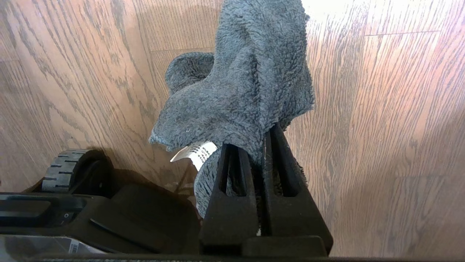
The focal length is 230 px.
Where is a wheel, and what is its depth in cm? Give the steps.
Location: (68, 172)
Edges: (76, 149), (76, 185)
Apparent span = 185 - 149 = 36 px
Actual span ≈ 7.2 cm
Depth = focal length × actual span / apparent span = 230 × 7.2 / 36 = 46.0 cm
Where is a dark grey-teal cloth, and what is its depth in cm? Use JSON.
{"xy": [241, 89], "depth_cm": 10.6}
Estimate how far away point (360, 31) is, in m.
0.394
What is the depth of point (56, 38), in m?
0.418
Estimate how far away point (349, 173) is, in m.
0.529
